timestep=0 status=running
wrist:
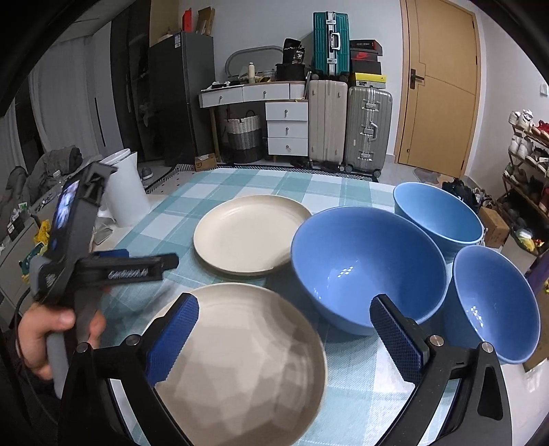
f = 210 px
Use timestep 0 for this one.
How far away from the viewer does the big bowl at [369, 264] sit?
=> 29 centimetres
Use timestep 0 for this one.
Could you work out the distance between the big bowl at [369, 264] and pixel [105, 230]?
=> 80 centimetres
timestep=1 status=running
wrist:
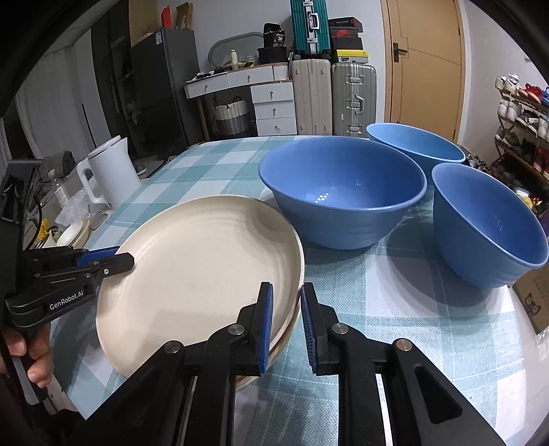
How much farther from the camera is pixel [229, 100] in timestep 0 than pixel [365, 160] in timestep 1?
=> 141 centimetres
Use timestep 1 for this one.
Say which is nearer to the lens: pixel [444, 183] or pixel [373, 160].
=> pixel [444, 183]
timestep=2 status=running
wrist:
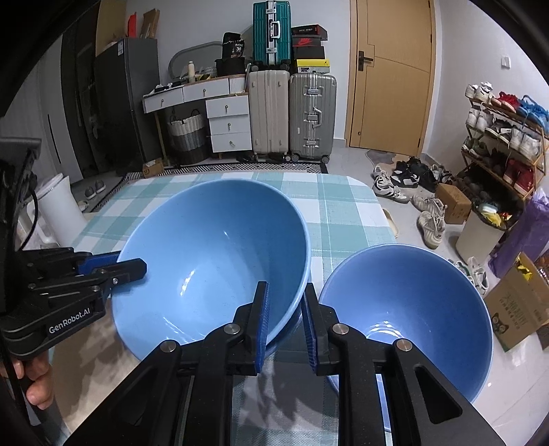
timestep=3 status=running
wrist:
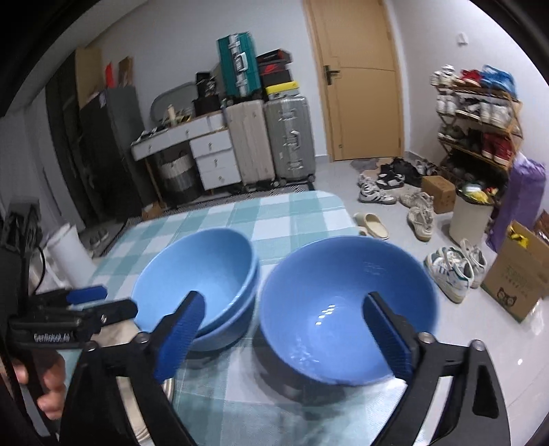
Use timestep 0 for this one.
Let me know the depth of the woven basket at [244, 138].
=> 191 centimetres
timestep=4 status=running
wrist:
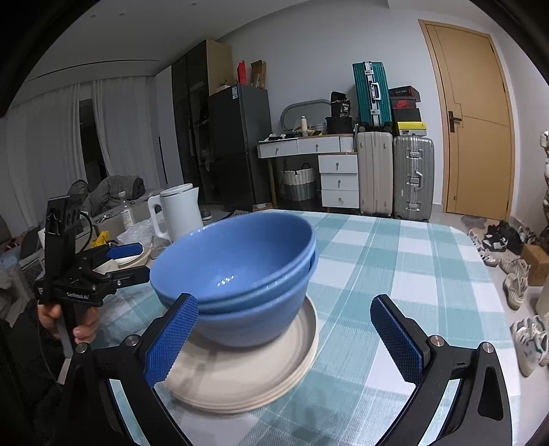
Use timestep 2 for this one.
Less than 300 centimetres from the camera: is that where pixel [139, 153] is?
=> yes
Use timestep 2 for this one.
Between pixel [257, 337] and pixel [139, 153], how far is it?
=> 249 centimetres
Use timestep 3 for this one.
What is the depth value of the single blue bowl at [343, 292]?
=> 28 centimetres
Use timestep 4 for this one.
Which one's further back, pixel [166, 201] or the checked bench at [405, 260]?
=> pixel [166, 201]
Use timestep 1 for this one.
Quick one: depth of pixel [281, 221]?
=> 19 centimetres
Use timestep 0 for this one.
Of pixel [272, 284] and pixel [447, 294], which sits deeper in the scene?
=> pixel [272, 284]
